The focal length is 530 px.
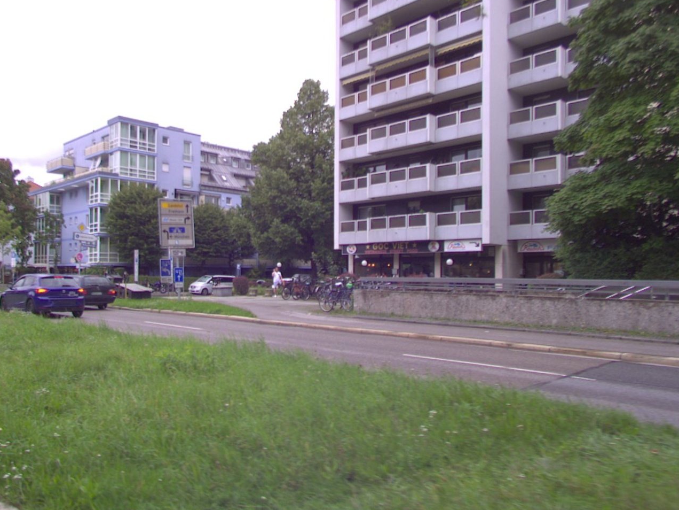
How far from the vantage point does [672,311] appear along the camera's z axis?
12480 mm

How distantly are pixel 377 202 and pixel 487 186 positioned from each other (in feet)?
26.3

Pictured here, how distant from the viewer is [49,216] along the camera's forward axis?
183 ft

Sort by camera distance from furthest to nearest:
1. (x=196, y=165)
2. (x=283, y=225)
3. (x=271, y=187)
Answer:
1. (x=196, y=165)
2. (x=283, y=225)
3. (x=271, y=187)

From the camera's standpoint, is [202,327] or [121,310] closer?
[202,327]

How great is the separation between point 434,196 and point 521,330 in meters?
21.1

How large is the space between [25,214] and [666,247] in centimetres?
5385

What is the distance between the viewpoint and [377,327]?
594 inches

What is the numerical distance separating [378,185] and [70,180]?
37.4 metres

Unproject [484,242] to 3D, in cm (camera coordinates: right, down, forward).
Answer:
(774, -66, 3039)

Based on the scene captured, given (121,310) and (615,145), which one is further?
(121,310)

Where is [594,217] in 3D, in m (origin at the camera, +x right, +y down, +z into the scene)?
(8.33, -1.21, 19.02)

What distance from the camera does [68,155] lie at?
58454mm

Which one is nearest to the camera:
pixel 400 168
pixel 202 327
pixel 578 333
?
pixel 578 333

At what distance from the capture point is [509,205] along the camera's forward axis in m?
32.0

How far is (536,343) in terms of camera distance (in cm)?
1210

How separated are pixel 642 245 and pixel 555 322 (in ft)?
32.4

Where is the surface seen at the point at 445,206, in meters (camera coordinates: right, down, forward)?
(6.36, -2.86, 33.86)

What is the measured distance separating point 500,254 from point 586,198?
1244 cm

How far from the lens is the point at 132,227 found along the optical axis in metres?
46.6

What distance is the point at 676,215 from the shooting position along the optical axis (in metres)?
22.8

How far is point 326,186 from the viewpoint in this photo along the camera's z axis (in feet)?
133

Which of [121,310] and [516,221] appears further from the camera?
[516,221]
